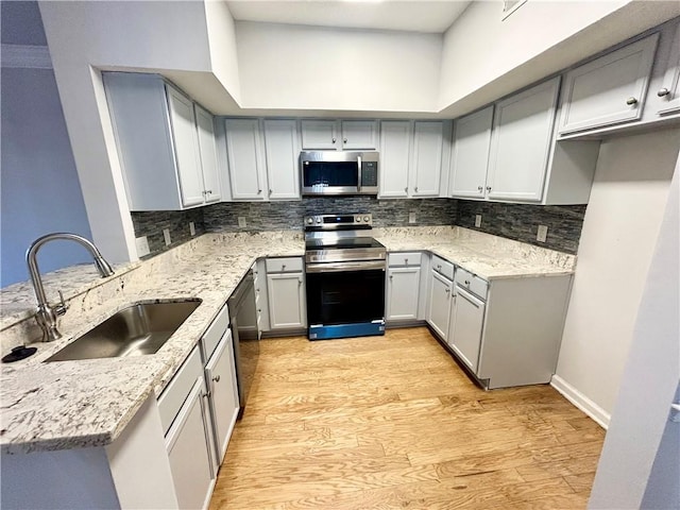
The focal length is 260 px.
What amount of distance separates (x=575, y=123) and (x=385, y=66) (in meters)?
1.65

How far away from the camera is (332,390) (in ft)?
6.88

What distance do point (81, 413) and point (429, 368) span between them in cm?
232

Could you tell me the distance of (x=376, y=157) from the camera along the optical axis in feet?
9.00

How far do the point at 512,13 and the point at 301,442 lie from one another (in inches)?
118

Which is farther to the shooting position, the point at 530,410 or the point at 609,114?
the point at 530,410

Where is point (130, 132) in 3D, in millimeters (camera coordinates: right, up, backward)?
(-1296, 758, -1636)

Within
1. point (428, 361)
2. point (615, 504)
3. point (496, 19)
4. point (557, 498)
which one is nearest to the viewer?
point (615, 504)

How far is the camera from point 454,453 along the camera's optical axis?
5.27 feet

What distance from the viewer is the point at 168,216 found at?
88.0 inches

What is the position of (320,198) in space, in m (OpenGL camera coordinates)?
(-0.23, 0.66, -3.08)

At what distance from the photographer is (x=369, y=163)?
273 cm

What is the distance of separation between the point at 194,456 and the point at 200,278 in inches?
41.1

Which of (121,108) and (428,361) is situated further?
(428,361)

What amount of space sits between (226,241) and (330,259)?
1311 millimetres

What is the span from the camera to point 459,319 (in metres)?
2.30

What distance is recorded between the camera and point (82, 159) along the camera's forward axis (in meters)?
1.57

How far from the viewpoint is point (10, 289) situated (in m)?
1.33

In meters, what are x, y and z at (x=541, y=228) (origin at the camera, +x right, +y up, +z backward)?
(1.62, 0.21, -2.13)

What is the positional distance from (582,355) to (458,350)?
0.83 metres

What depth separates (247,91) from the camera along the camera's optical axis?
2342 mm

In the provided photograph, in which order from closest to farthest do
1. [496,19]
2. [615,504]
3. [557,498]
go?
[615,504]
[557,498]
[496,19]

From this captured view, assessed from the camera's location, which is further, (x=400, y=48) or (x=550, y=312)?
(x=400, y=48)
